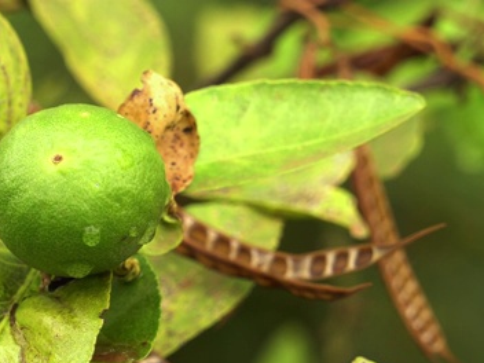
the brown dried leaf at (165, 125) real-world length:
0.03 m
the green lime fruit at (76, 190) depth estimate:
0.35 m
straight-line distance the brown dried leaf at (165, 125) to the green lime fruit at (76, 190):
0.04 m
